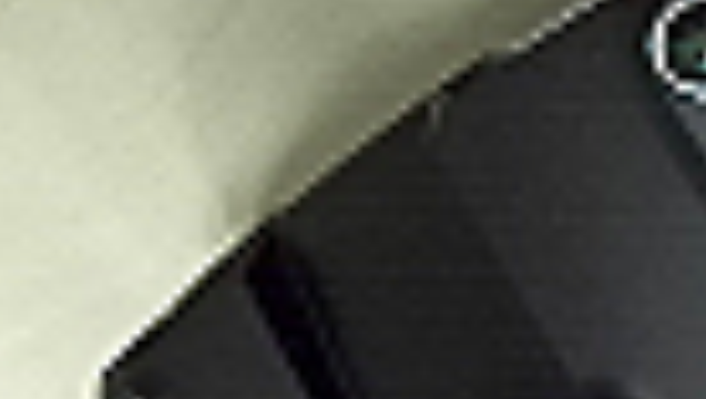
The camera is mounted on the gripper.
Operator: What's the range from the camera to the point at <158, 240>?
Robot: About 1.092 metres.
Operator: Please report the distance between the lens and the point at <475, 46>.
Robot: About 0.817 metres.
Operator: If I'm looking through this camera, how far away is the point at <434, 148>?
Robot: About 0.560 metres.
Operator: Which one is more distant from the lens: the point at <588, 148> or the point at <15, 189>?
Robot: The point at <15, 189>.
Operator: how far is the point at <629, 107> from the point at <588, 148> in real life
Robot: About 0.033 metres.
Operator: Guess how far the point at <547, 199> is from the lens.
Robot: About 0.524 metres.
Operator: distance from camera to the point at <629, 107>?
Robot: About 0.486 metres.
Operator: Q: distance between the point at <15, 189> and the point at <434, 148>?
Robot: About 0.794 metres.
